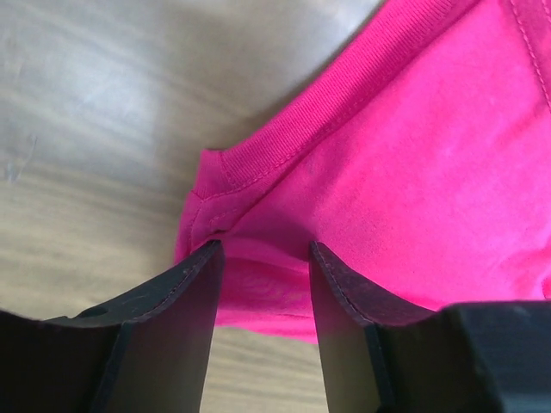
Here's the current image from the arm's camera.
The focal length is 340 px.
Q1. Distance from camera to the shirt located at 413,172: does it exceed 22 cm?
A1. No

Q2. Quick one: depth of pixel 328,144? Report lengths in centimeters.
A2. Roughly 12.9 cm

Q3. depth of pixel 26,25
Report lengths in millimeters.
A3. Roughly 103 mm

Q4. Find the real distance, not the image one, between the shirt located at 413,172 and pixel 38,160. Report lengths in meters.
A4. Roughly 0.147 m

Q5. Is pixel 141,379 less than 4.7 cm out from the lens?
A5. No

